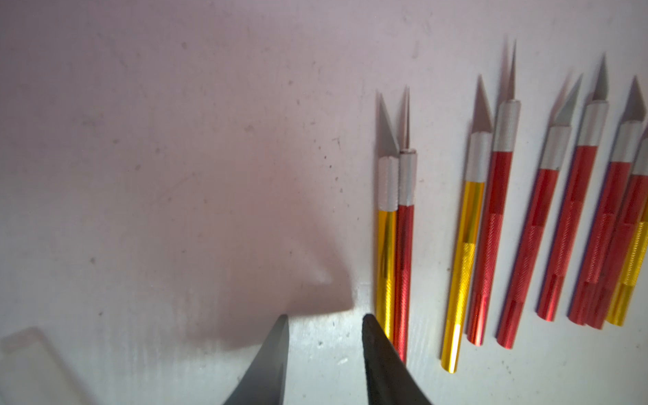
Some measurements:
[request] Judge whether pixel x=267, y=128 lies more than 36 mm away from the camera. (yes/no)
[reply] Yes.
[request] camera to pixel x=364, y=190 distance pls
Roughly is fine.
[reply] 96 mm.
[request] Estimate the camera's range to pixel x=197, y=287. Roughly is fine.
[reply] 86 mm.
[request] How much distance separates the camera from pixel x=336, y=162? Roughly is fine.
[reply] 91 mm.
[request] Depth-wise, pixel x=133, y=161 or pixel x=563, y=72: which comes first?
[reply] Pixel x=133, y=161.
[request] From this vantage point, how far off is pixel x=193, y=337? Roughly is fine.
[reply] 89 mm.
[request] What is the direct line distance between pixel x=197, y=287 and pixel x=563, y=72? Roughly is fine.
[reply] 189 mm.
